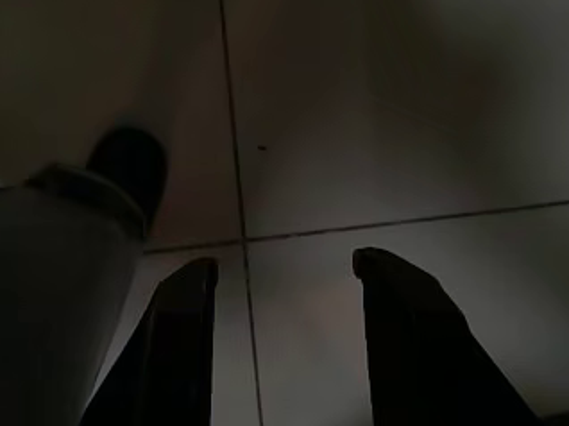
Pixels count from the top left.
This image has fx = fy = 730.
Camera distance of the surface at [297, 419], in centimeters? It's about 70.0 cm away.
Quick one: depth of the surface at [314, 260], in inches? 26.4 in, roughly.
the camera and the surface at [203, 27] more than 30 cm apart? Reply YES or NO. YES
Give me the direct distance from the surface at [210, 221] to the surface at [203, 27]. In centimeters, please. I'd say 17.2 cm.
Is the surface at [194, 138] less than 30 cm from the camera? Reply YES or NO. NO
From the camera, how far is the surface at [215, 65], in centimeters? Maybe 62.5 cm.
